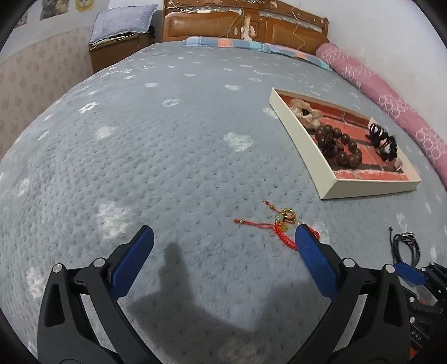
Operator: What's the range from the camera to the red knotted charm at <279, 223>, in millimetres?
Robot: 148 mm
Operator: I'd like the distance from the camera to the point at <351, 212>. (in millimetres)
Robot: 163 mm
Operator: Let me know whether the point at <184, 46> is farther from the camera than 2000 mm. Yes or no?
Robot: no
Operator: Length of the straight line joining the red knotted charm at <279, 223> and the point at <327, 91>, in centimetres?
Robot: 63.0 cm
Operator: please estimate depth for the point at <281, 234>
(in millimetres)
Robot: 140 mm
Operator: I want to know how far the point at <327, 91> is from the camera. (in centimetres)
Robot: 51.6 cm
